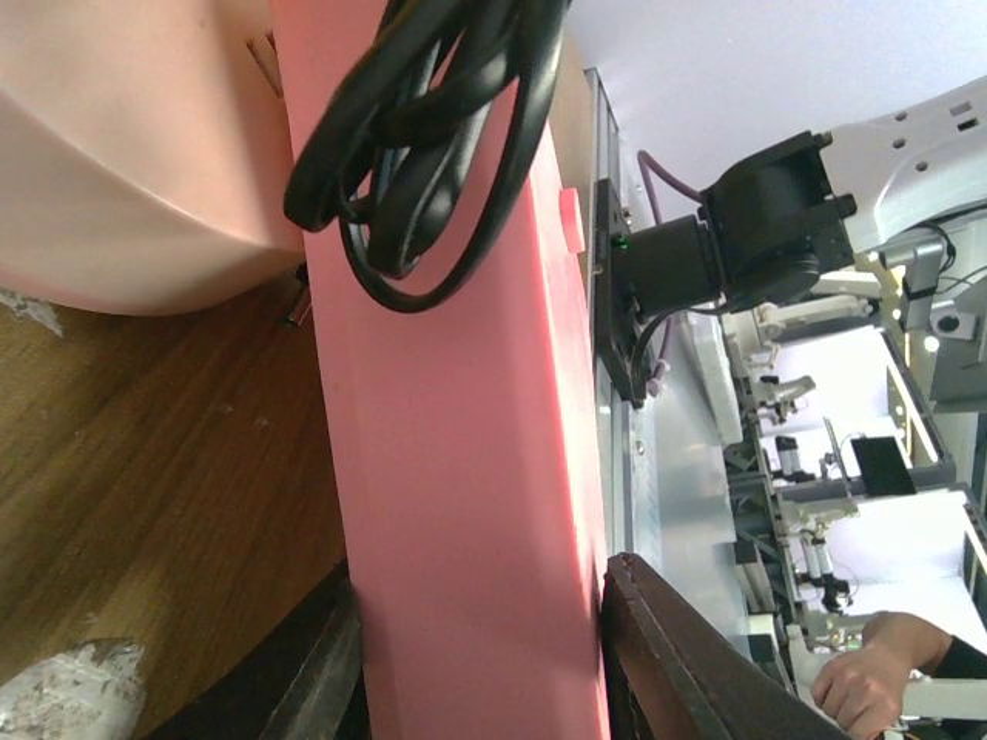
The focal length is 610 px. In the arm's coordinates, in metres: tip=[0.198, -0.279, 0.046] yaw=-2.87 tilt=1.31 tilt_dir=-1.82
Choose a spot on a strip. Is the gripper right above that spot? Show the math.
Strip: at (463, 461)
Where the gripper would land: (496, 593)
Error right in the image: about -0.030 m
Error up in the image: about 0.008 m
Image right, in the arm's axes = (cos(yaw), sin(yaw)) = (cos(-2.87), sin(-2.87)) = (-0.963, -0.268)
Image up, in the arm's axes = (-sin(yaw), cos(yaw)) = (0.268, -0.963)
Move = error right * image right + error up * image up = -0.030 * (-0.963, -0.268) + 0.008 * (0.268, -0.963) = (0.031, 0.000) m
Target = tip + move = (0.198, -0.279) + (0.031, 0.000) = (0.229, -0.279) m
Length of the move = sqrt(0.031^2 + 0.000^2) = 0.031 m
Lined up (within 0.02 m)? 0.031 >= 0.02, so no
